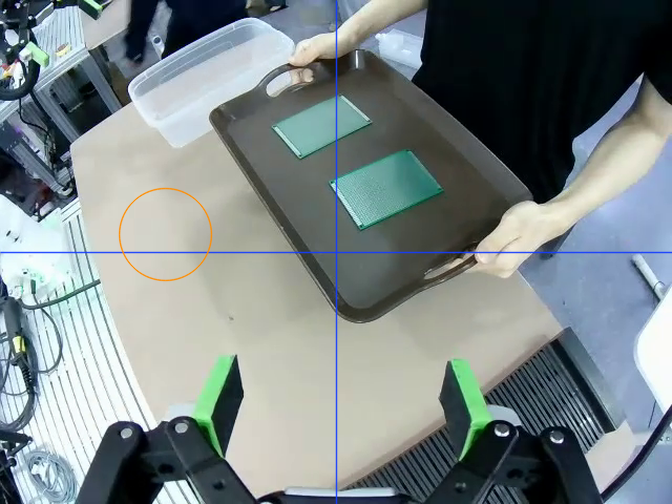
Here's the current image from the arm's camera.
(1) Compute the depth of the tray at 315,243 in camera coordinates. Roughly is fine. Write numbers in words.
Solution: Four hundred thirty-three millimetres
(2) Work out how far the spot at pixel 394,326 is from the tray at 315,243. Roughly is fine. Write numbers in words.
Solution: One hundred eighty-nine millimetres
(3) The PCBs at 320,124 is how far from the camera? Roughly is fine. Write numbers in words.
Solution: Five hundred eleven millimetres
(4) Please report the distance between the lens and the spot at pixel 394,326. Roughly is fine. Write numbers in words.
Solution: Five hundred thirty-eight millimetres
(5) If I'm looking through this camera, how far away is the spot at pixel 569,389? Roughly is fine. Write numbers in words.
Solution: Four hundred fifty-nine millimetres
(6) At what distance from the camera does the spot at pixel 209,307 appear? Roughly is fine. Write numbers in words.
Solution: Five hundred sixty-two millimetres
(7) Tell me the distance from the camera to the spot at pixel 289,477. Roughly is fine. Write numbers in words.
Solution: Four hundred fifty-seven millimetres
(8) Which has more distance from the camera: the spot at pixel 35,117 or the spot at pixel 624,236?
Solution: The spot at pixel 624,236
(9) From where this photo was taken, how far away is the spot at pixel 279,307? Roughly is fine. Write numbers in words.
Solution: Five hundred fifty-seven millimetres
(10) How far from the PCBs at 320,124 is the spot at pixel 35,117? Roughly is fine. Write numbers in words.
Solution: One thousand six hundred twenty millimetres
